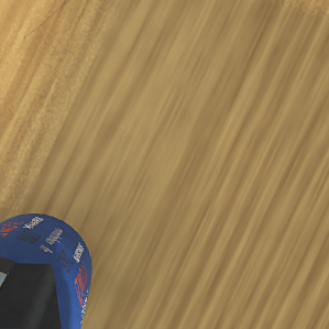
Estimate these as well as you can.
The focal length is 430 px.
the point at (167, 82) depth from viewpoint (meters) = 0.248
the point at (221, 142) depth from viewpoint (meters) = 0.252
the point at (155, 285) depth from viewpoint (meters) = 0.250
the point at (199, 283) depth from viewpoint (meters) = 0.252
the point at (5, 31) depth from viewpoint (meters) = 0.238
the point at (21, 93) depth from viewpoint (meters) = 0.240
